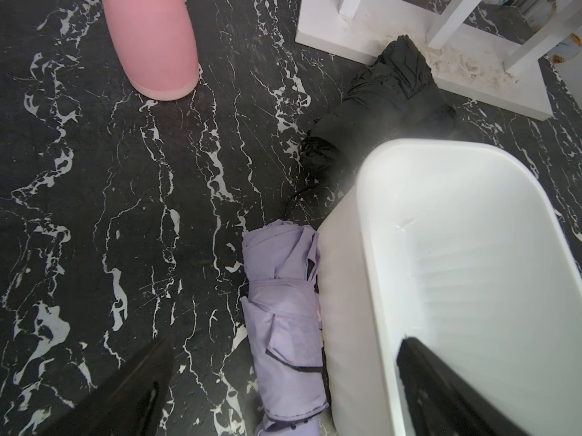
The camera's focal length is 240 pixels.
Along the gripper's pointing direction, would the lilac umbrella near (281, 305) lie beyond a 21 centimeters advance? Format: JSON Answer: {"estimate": false}
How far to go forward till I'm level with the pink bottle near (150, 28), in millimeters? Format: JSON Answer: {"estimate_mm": 205}
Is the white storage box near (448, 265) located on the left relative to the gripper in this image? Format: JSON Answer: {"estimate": false}
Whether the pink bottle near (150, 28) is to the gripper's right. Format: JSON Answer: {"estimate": false}
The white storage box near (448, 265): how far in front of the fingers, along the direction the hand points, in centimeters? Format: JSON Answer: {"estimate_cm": 14.3}
